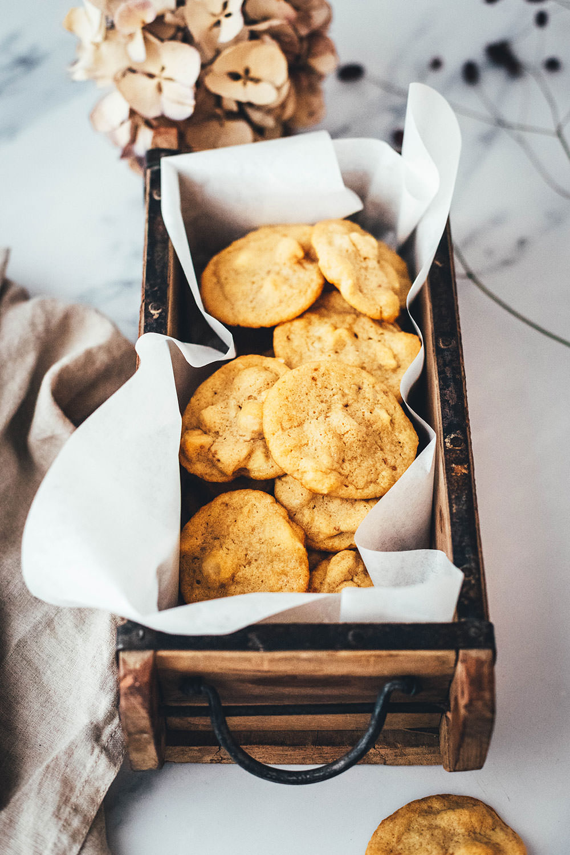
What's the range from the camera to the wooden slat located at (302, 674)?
0.462 metres
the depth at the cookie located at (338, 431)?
0.512 metres
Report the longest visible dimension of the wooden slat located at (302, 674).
0.117 metres
